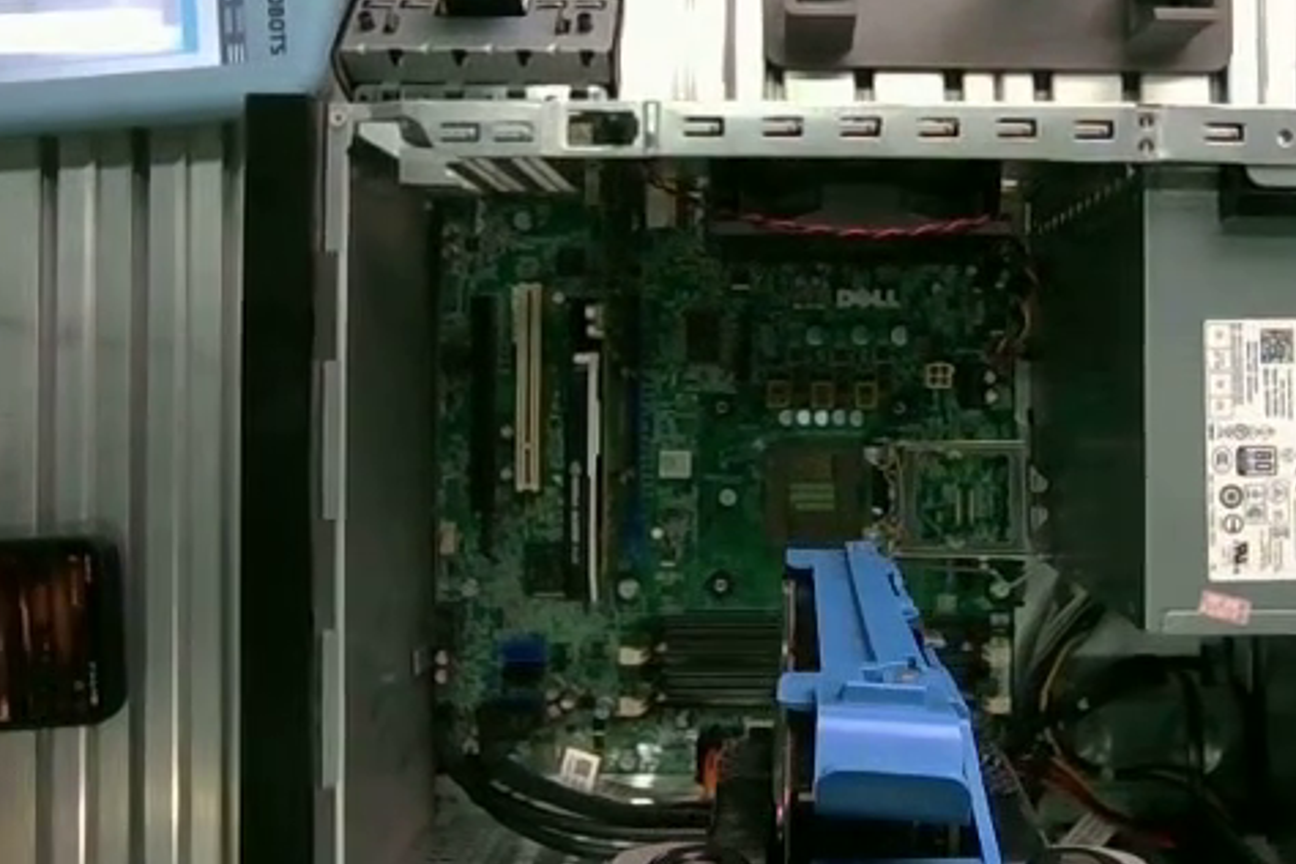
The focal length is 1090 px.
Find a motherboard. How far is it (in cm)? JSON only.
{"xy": [750, 427], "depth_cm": 45.6}
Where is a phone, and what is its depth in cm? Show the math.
Location: (15, 632)
Edges: (21, 540), (29, 728)
Size in the image = √((29 − 21)² + (728 − 540)²) = 188 px
True size ≈ 8.0 cm
Distance = focal length × true size ÷ size in the image = 1090 × 8.0 ÷ 188 = 46.4 cm
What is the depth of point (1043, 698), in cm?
44.8
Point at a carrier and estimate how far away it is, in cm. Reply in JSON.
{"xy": [881, 745], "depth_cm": 11.9}
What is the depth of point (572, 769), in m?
0.385
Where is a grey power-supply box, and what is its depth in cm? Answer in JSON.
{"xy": [1275, 452], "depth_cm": 32.0}
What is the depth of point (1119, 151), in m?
0.306
